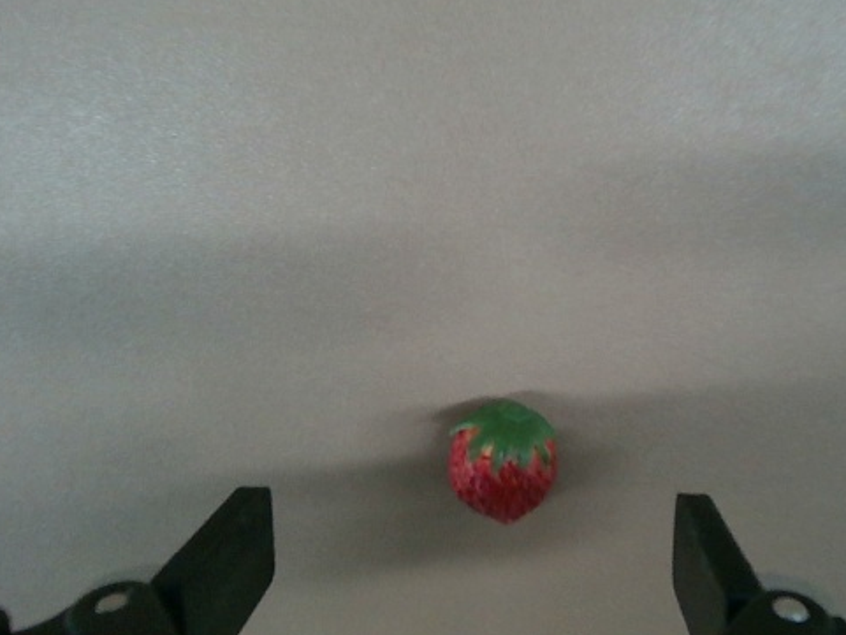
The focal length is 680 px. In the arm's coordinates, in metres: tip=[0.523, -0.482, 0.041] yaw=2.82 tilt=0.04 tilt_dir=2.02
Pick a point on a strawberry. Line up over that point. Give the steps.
Strawberry: at (502, 454)
Where the gripper would land: (477, 488)
Error right in the picture ≈ 0.007 m
Error up in the picture ≈ 0.010 m
Picture right, in the arm's axes = (cos(yaw), sin(yaw)) = (cos(2.82), sin(2.82)) = (-0.949, 0.316)
Picture up, in the arm's axes = (-sin(yaw), cos(yaw)) = (-0.316, -0.949)
Move = error right · picture right + error up · picture up = 0.007 · (-0.949, 0.316) + 0.010 · (-0.316, -0.949) = (-0.010, -0.007) m
Target = tip + move = (0.523, -0.482) + (-0.010, -0.007) = (0.513, -0.489) m
Length of the move = √((-0.010)² + (-0.007)²) = 0.012 m
Lined up before the move (within 0.02 m)? 0.012 < 0.02, so yes
